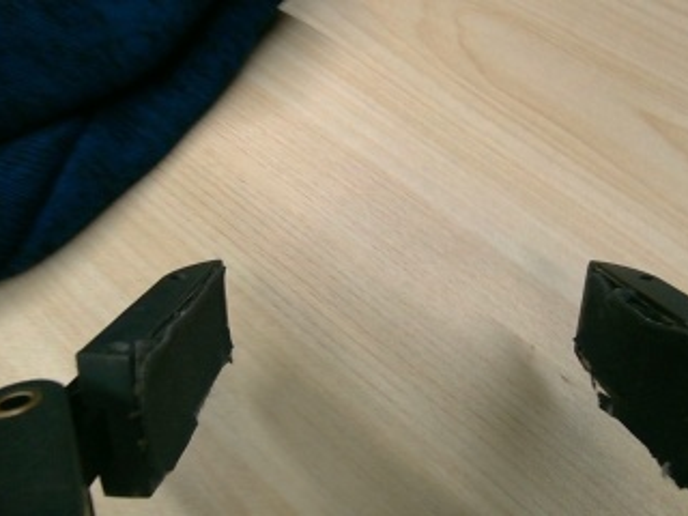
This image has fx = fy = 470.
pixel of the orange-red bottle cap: Not in view
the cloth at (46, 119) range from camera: 13.2 centimeters
